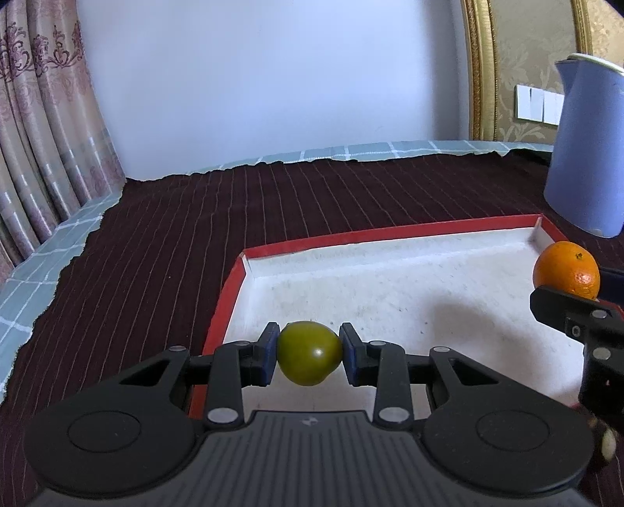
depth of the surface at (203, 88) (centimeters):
74
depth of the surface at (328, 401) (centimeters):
17
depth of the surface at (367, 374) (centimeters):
10
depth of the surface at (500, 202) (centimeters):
32
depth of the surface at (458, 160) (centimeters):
44
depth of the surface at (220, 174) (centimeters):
54
